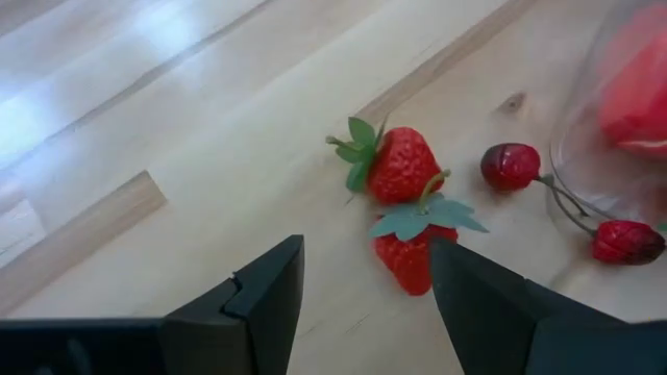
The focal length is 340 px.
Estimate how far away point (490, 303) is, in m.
0.071
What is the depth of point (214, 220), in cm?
15.7
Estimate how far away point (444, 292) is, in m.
0.093
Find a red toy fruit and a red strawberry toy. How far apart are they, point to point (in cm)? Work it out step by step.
Red toy fruit: pixel (628, 244), depth ≈ 13.3 cm
Red strawberry toy: pixel (394, 167), depth ≈ 13.5 cm
Offset across the image ≈ 9.8 cm
Depth offset = 13.5 - 13.3 = 0.2 cm
Distance = √(offset across the image² + depth offset²) = √(9.8² + 0.2²) = 9.8 cm
